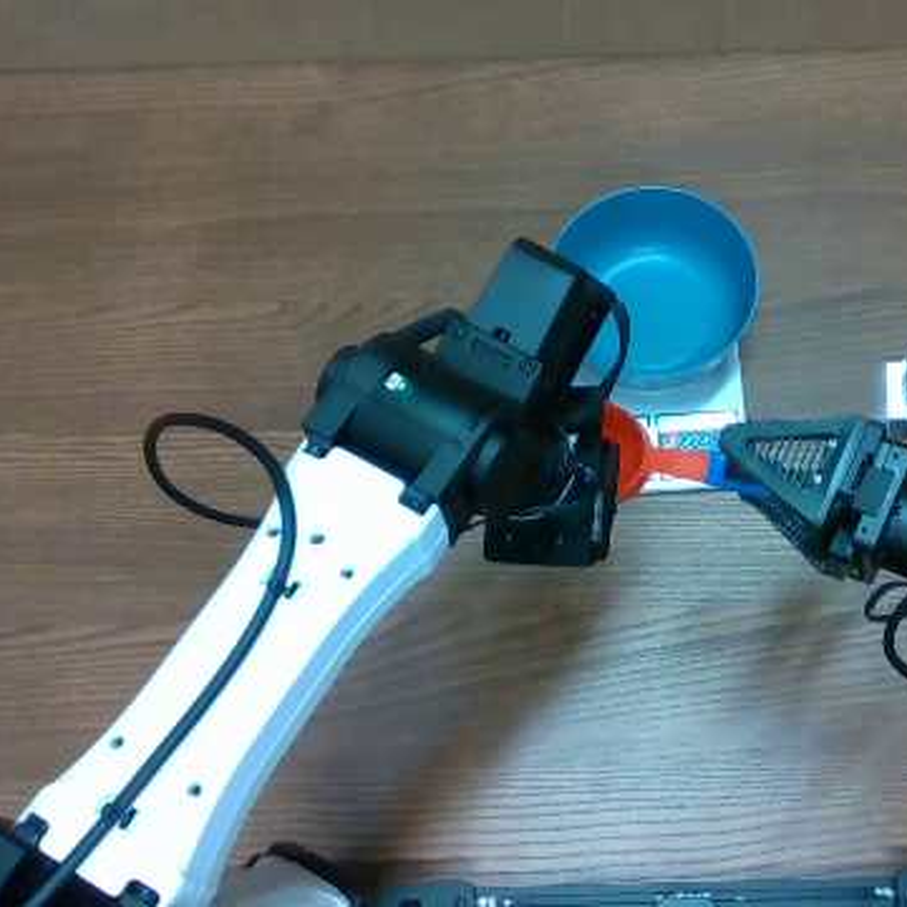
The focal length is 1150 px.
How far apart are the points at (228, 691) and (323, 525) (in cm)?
7.1
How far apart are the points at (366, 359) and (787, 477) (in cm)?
33.5
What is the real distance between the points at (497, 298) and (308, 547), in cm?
15.3
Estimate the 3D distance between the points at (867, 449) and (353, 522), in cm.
28.8
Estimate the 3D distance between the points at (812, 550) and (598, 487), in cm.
16.0
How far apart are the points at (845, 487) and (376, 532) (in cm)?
26.8
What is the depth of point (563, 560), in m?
0.628
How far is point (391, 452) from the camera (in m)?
0.459
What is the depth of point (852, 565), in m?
0.662
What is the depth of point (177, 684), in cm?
41.9
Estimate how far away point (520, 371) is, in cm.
52.5
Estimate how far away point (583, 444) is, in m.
0.637
